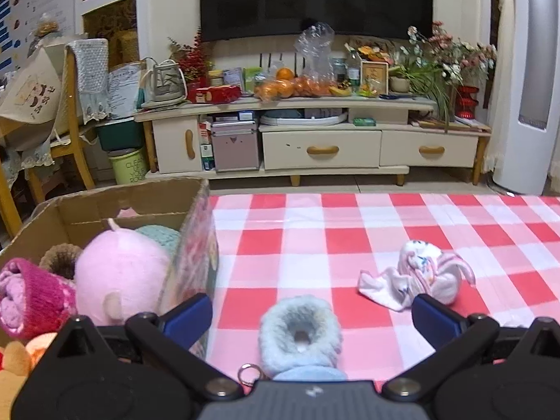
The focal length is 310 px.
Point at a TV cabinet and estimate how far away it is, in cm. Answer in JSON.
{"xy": [315, 141], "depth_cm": 118.4}
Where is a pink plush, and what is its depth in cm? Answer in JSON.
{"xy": [119, 278], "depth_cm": 13.8}
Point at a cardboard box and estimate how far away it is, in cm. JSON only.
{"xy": [150, 199], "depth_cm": 26.6}
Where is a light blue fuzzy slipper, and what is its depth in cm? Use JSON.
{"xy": [301, 337], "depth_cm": 21.1}
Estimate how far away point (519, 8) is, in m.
0.838
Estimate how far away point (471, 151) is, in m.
1.231
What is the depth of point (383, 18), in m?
1.122
